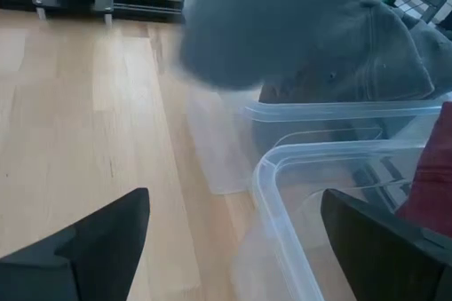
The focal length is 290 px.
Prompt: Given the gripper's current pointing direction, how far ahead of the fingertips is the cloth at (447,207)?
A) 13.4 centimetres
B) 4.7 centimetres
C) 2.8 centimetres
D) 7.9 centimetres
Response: D

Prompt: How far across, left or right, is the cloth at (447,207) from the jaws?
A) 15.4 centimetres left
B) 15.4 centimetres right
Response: B

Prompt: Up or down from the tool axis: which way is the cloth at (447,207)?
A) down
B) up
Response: A

